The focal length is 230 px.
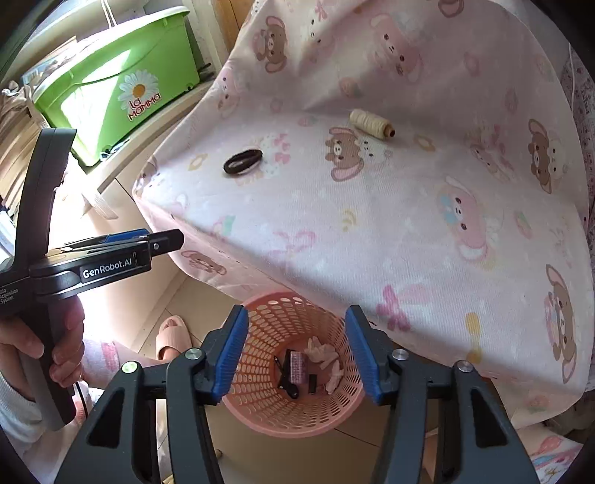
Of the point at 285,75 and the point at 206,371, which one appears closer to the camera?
the point at 206,371

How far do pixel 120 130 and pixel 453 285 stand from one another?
0.642m

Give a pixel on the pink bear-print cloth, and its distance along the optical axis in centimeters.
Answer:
[372,223], 15.4 centimeters

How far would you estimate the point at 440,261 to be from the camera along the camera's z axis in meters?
0.129

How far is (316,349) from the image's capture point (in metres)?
0.497

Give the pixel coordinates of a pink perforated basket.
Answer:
[260,346]

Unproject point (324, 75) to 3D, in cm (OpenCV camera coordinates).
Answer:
(3.5, -22.2, 22.5)

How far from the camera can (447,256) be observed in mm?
130

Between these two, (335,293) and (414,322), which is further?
(335,293)

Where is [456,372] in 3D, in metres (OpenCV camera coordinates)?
(0.059, 0.045, 0.061)

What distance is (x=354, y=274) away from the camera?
0.447 ft

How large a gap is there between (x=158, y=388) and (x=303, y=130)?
0.272 meters

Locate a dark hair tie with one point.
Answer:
(244, 161)

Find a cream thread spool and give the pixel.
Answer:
[371, 123]

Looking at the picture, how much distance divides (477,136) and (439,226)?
0.157m

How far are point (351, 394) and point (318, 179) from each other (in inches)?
11.97

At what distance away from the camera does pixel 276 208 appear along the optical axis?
179 millimetres

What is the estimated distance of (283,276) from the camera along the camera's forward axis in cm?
15.1

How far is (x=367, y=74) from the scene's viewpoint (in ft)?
0.621

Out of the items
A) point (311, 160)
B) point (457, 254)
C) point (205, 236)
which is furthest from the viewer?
point (311, 160)

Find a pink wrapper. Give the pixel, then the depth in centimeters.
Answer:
(298, 367), 44.5 centimeters

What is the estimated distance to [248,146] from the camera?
0.802 ft

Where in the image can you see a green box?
[112,86]
